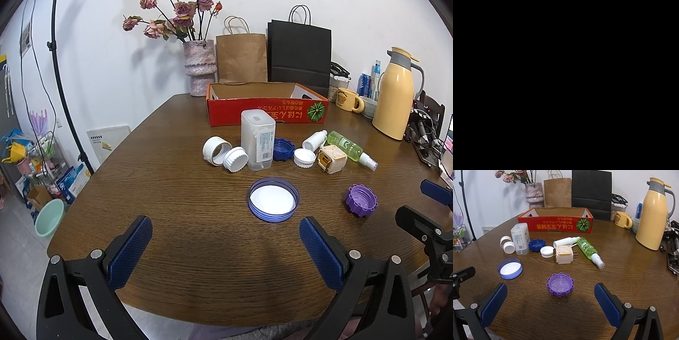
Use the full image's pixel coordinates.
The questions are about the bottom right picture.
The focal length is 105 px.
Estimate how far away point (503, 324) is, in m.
0.14
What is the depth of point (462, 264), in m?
0.28
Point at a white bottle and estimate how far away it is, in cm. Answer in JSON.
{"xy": [566, 241], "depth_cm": 31.8}
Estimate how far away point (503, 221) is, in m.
0.99
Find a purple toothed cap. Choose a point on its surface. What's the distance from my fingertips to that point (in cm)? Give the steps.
Where the fingertips would meet: pixel (551, 281), depth ≈ 12.9 cm
Purple toothed cap: pixel (560, 284), depth ≈ 20.0 cm
Forward = object depth - fingertip depth = 20.0 - 12.9 = 7.1 cm
Right of the fingertips ≈ 1.8 cm
Down from the fingertips ≈ 2.8 cm
Straight-line distance = √(forward² + right² + down²) = √(7.1² + 1.8² + 2.8²) = 7.8 cm
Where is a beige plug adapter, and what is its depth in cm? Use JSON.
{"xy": [563, 255], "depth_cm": 25.5}
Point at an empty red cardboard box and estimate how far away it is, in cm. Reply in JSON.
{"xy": [556, 225], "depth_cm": 42.3}
